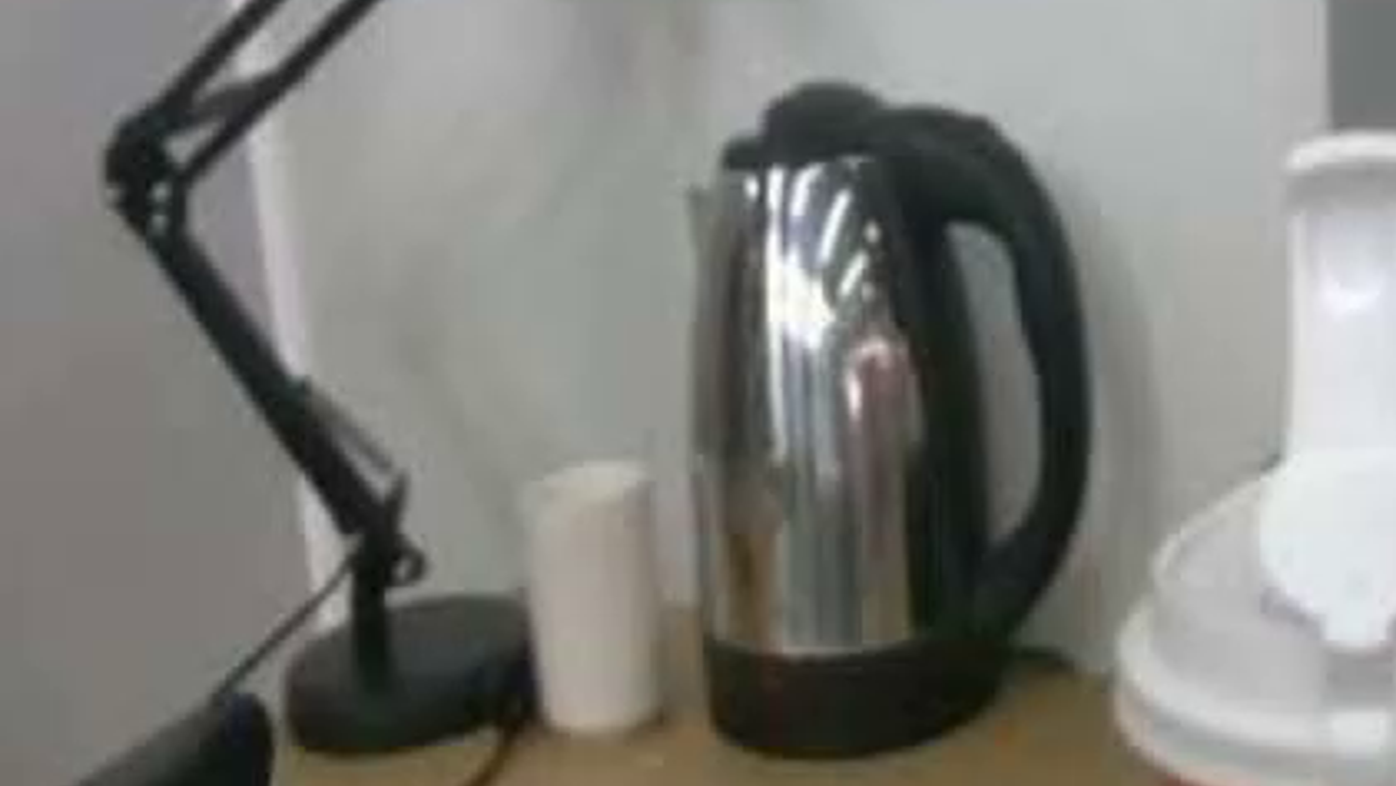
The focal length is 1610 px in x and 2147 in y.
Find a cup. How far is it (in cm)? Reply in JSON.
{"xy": [588, 515], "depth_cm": 81.0}
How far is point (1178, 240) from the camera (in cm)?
76.7
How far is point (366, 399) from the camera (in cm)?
122.1
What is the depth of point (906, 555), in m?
0.769
